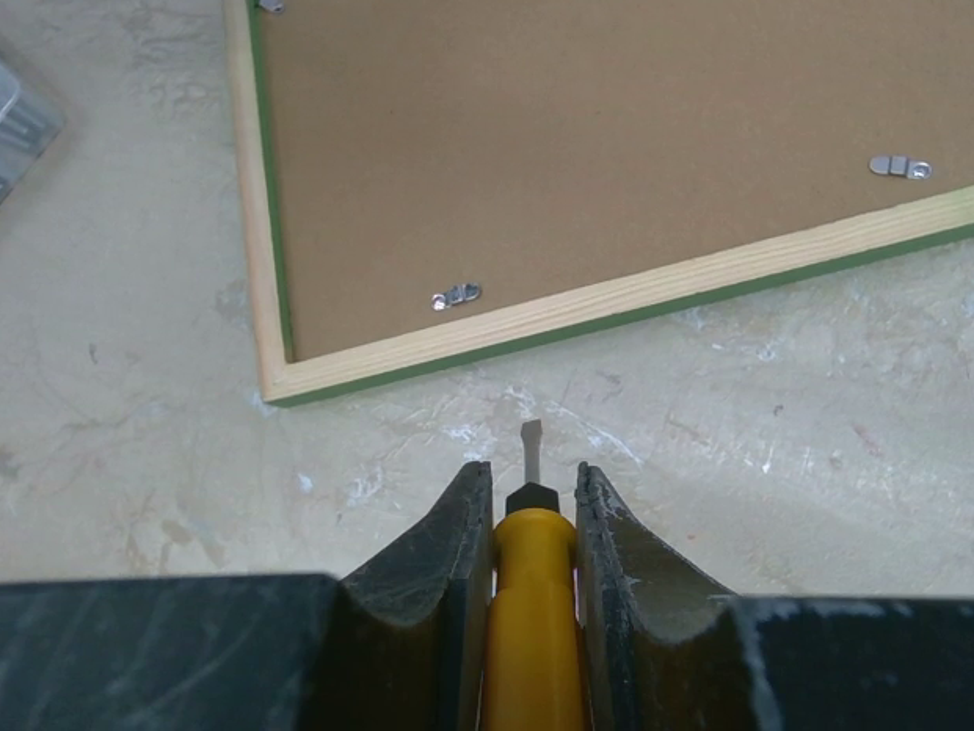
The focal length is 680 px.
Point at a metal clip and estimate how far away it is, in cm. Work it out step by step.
Location: (888, 165)
Opposite edges: (871, 162), (930, 171)
Apparent span = √((930 − 871)² + (171 − 162)²) = 60 px
Actual span ≈ 2.4 cm
Distance from the camera = focal length × actual span / apparent span = 680 × 2.4 / 60 = 27.2 cm
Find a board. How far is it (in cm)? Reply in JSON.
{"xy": [582, 143], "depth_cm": 31.4}
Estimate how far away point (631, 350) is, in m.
0.301
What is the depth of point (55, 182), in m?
0.393
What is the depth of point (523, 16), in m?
0.334
